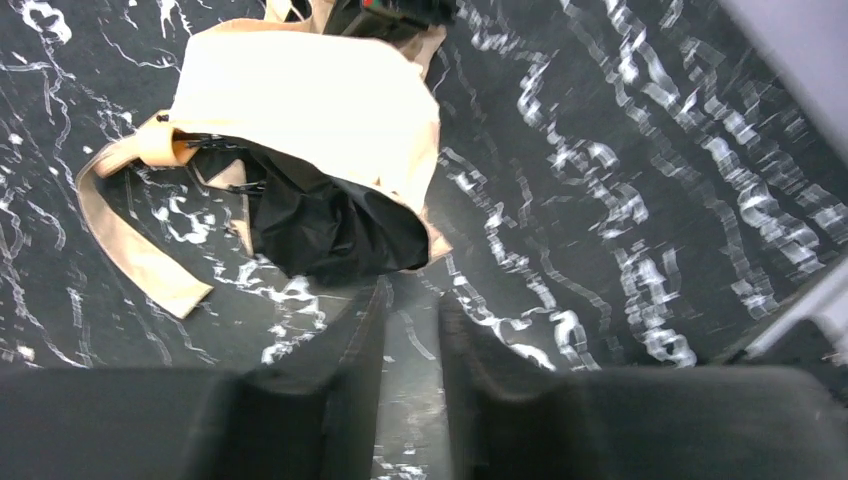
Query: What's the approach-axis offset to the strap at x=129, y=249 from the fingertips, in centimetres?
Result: I'd say 10.8 centimetres.
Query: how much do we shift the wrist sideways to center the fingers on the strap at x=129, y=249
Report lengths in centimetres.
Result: Estimate: 19.9 centimetres left.
